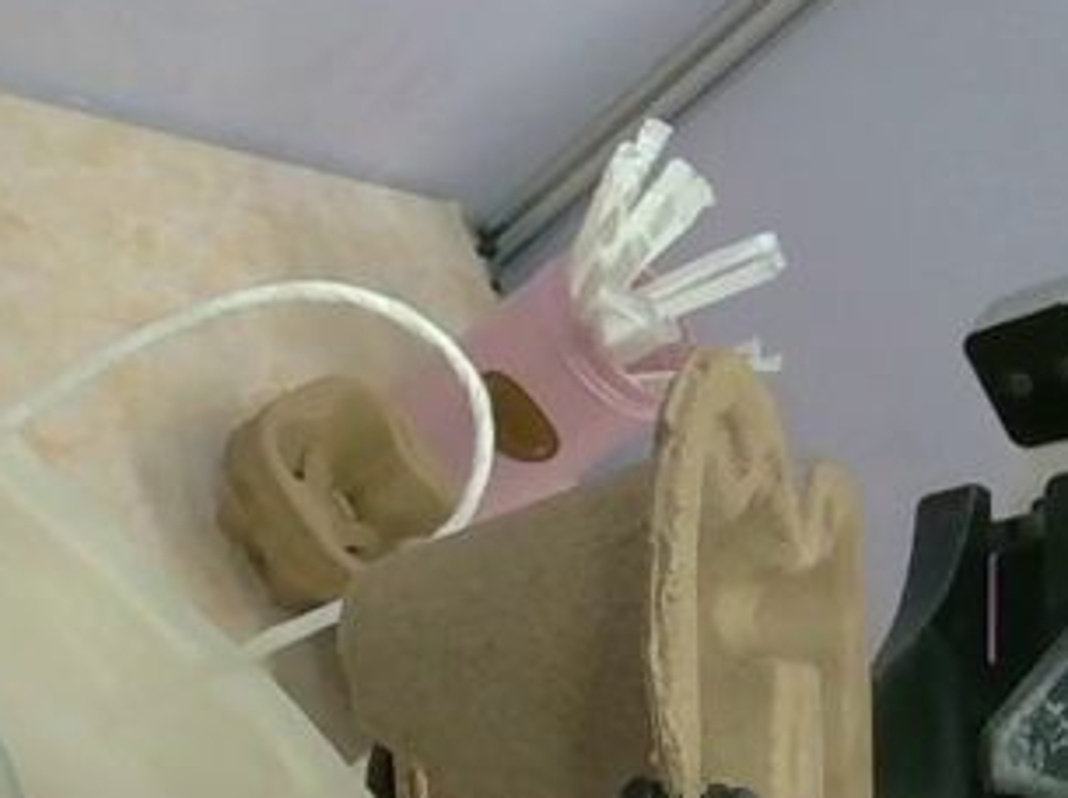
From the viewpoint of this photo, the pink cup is 81.8 cm away.
